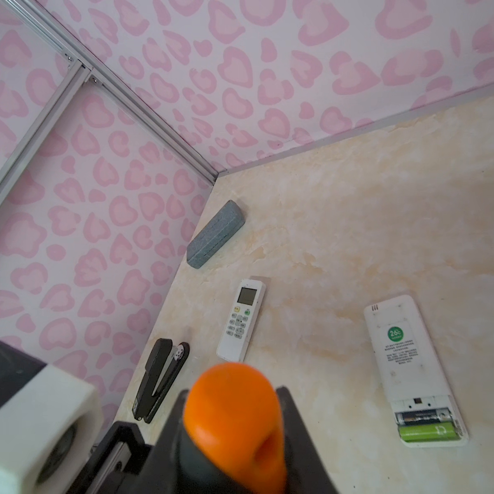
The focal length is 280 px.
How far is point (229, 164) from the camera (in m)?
0.783
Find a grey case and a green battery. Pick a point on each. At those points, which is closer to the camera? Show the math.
Grey case: at (228, 220), depth ≈ 58.9 cm
Green battery: at (428, 431), depth ≈ 24.2 cm
Comparison: 24.2 < 58.9
Closer to the camera: green battery
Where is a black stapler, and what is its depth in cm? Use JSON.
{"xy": [151, 393], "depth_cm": 51.7}
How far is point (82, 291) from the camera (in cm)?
64.5
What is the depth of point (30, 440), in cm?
8.1
